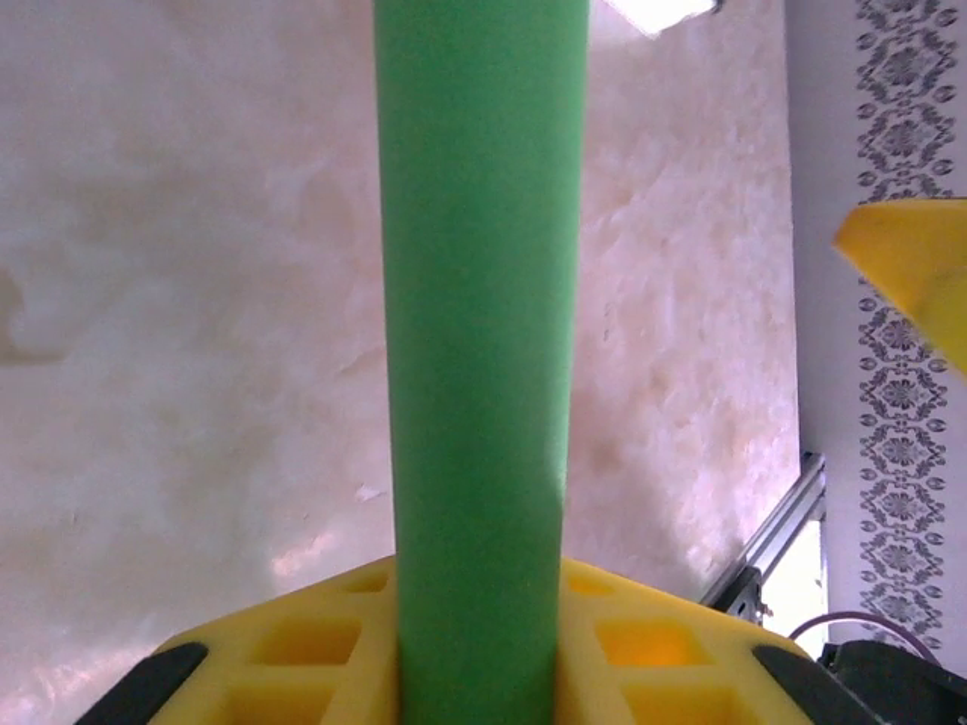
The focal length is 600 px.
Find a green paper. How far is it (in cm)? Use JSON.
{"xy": [478, 76], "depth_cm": 5.3}
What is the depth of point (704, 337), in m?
0.412
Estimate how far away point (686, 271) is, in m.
0.386
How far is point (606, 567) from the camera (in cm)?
33.2
